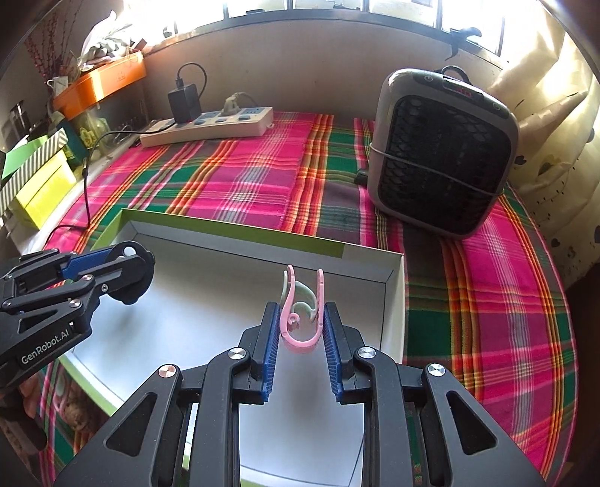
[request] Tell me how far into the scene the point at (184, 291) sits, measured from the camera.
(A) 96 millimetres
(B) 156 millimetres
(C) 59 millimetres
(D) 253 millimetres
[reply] B
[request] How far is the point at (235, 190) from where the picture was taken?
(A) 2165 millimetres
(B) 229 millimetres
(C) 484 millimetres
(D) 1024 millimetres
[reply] B
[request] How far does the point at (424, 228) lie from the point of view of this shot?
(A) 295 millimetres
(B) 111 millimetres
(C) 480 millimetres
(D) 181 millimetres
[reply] D
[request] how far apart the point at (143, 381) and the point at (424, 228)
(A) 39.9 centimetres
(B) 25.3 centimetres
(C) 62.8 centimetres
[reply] B
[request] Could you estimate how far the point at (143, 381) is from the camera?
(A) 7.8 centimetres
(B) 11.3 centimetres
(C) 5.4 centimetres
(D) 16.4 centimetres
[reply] B
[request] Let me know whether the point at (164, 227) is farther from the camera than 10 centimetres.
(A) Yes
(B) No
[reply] A
